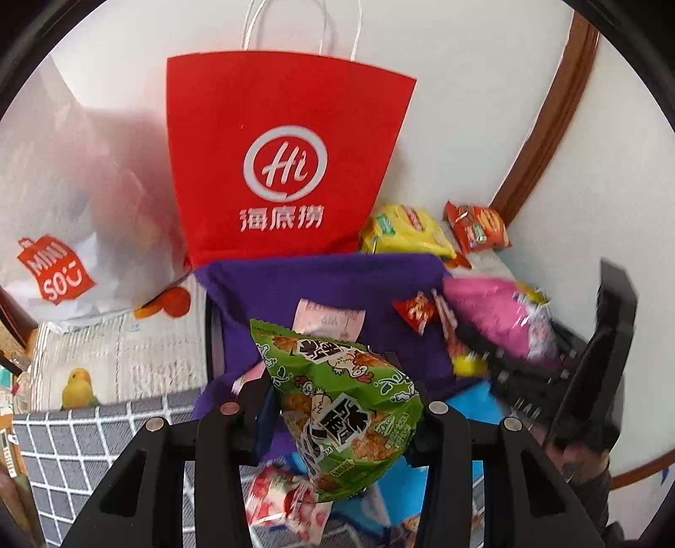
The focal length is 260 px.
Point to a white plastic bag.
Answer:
(63,202)

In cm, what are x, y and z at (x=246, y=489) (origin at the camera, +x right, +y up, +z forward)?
(-7.7, -17.5, 17.2)

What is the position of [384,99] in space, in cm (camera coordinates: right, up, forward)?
(4.9, 18.3, 19.3)

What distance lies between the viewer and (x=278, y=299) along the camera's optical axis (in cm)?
30.7

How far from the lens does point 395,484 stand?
0.504 ft

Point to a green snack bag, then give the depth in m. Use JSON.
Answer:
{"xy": [337, 404], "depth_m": 0.075}

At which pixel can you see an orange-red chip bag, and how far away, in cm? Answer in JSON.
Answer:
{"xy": [477, 225], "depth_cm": 47.9}

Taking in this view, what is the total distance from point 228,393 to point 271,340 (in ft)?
0.497

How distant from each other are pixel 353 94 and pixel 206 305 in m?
0.253

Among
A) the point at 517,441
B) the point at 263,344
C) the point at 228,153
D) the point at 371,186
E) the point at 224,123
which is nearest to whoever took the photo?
the point at 517,441

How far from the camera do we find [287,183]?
0.246 meters

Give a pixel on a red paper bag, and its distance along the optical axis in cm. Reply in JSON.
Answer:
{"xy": [283, 164], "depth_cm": 22.7}

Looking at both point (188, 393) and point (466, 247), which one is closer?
point (188, 393)

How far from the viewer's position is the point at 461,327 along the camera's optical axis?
0.646 feet

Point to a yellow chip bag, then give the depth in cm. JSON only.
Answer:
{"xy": [405, 232], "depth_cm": 39.5}

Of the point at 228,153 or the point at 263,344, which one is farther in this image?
the point at 228,153

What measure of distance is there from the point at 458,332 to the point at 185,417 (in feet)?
0.843

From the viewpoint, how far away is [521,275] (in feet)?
1.832

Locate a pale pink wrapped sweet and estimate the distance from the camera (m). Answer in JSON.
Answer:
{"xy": [327, 314], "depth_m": 0.289}

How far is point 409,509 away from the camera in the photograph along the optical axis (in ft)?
0.464

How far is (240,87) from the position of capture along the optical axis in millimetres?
151

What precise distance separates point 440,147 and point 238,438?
0.506 m

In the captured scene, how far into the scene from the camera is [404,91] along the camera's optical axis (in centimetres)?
18.8
